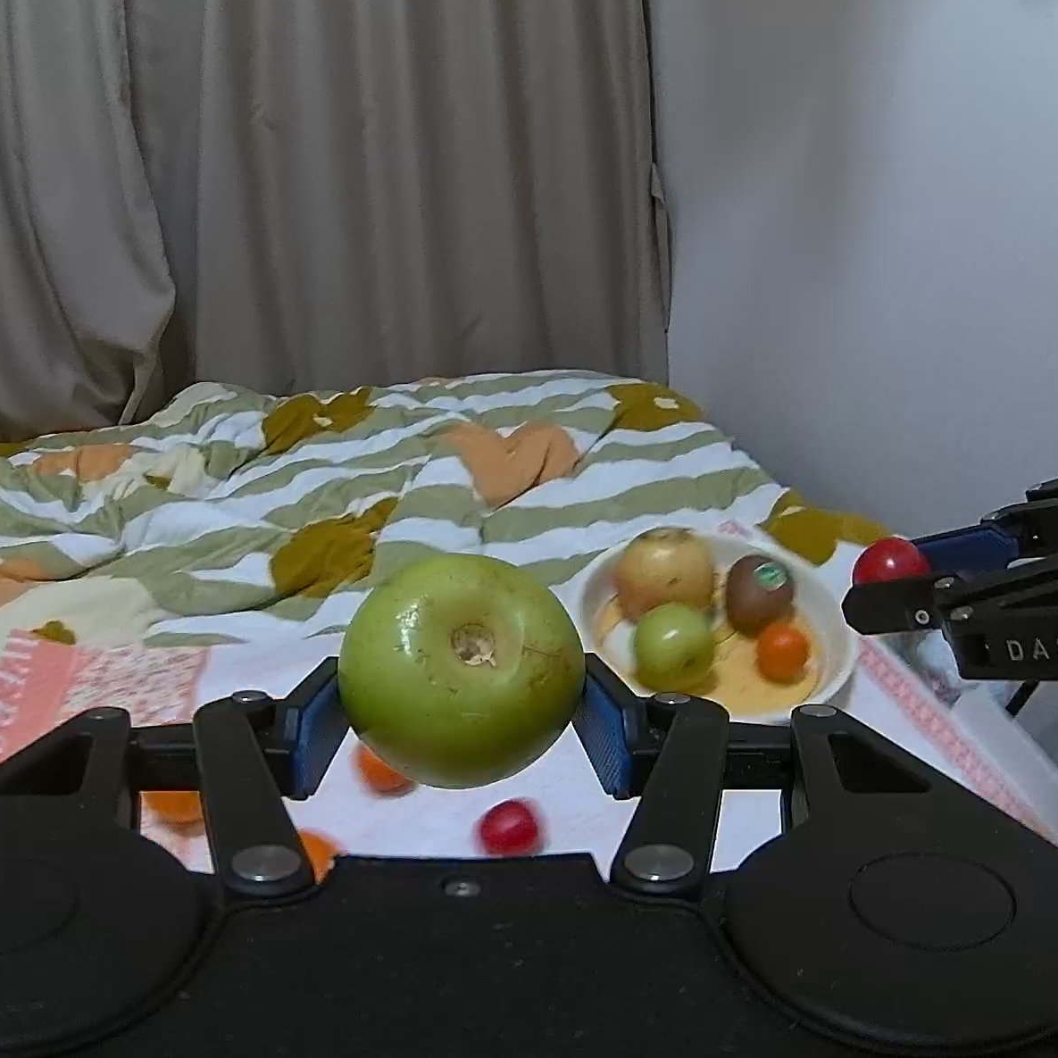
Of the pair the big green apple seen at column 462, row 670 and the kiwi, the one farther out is the kiwi.
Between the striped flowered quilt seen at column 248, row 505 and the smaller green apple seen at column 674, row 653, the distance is 776mm.
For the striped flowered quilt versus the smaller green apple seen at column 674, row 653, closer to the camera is the smaller green apple.
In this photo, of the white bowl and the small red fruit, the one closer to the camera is the small red fruit.
